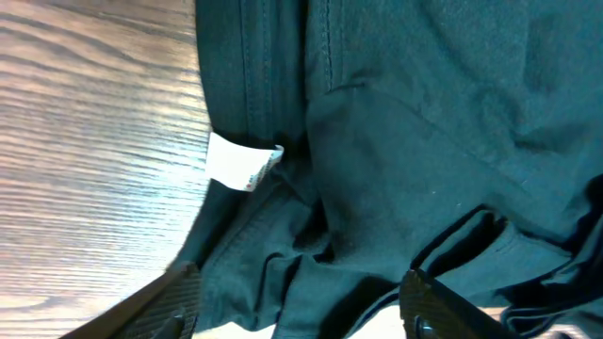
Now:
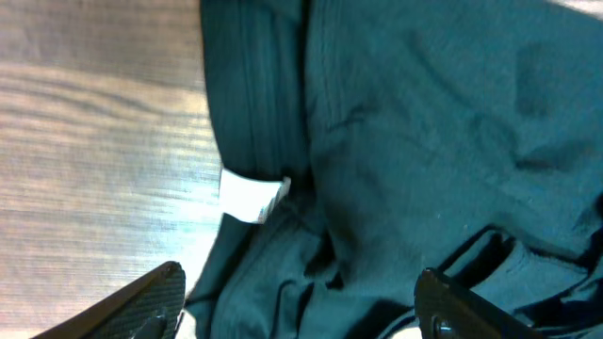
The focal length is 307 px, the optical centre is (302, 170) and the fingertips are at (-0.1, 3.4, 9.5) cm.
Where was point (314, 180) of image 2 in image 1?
[309, 147]
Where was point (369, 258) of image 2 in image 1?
[362, 230]
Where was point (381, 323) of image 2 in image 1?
[368, 299]
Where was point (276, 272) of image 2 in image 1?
[263, 244]
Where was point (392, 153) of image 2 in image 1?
[391, 124]
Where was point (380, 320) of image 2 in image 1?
[367, 296]
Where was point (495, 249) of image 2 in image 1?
[486, 228]
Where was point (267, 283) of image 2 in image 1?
[253, 255]
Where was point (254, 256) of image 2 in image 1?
[241, 226]
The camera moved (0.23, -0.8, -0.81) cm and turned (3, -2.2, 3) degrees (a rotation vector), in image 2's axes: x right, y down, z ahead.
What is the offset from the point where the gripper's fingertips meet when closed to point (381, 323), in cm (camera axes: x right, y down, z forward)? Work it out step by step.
Same point in image 1: (368, 299)
Lens distortion: small
Corrected for the turn = (368, 299) rotated by (-3, 2.2, -3) degrees = (390, 316)
Disparity in x = 390 − 381 = 9 px, too small to triangulate
Estimated depth ≈ 19.6 cm
Right of the camera = (x − centre x) × depth / focal length = (381 − 302) × 19.6 / 307 = 5.0 cm
Down from the camera = (y − centre y) × depth / focal length = (323 − 170) × 19.6 / 307 = 9.8 cm
From the fingertips = (right, down, depth) − fingertips = (5.0, 9.8, 19.6) − (-0.1, 3.4, 9.5) = (5.1, 6.4, 10.1) cm
If I closed now, would that point be between the fingertips? no
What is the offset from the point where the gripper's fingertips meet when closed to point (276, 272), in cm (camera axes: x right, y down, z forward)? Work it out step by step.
Same point in image 1: (263, 244)
Lens distortion: small
Corrected for the turn = (263, 244) rotated by (-3, 2.2, -3) degrees = (279, 263)
Disparity in y = 263 − 272 = -9 px, too small to triangulate
Estimated depth ≈ 16.8 cm
Right of the camera = (x − centre x) × depth / focal length = (276 − 302) × 16.8 / 307 = -1.4 cm
Down from the camera = (y − centre y) × depth / focal length = (272 − 170) × 16.8 / 307 = 5.6 cm
From the fingertips = (right, down, depth) − fingertips = (-1.4, 5.6, 16.8) − (-0.1, 3.4, 9.5) = (-1.3, 2.2, 7.3) cm
If I closed now, would that point be between the fingertips? no
